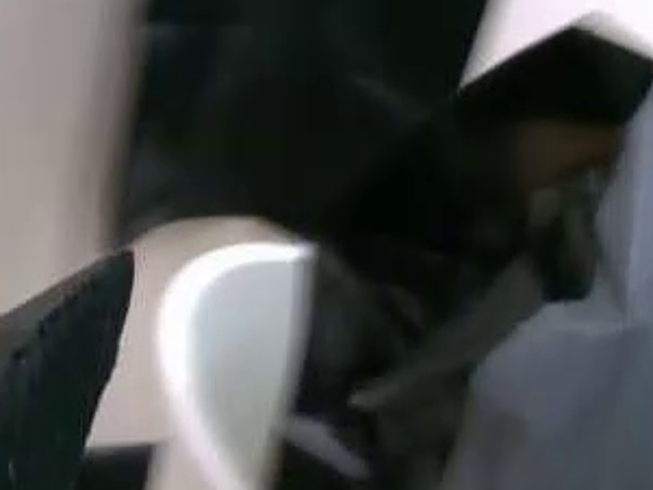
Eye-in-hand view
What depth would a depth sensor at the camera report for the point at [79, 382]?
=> Maybe 109 mm.
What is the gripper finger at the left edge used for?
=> Gripping objects
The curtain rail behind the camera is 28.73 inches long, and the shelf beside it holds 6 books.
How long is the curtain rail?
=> The curtain rail is 28.73 inches long.
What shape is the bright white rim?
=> The bright white rim is curved, like part of an oval.
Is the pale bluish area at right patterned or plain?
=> Mostly plain
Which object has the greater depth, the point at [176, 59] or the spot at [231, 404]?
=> That would be the point at [176, 59].
